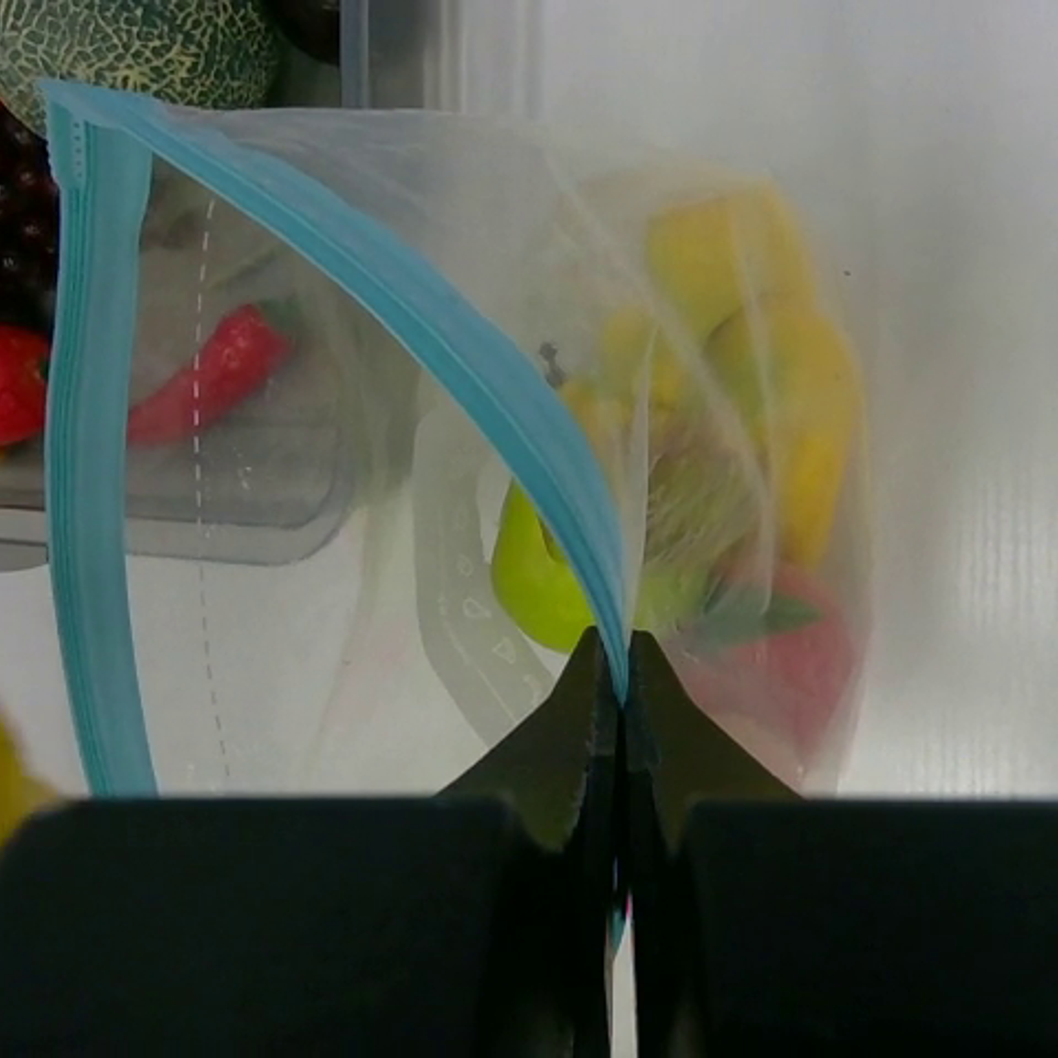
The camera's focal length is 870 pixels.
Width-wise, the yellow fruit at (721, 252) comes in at 6 cm.
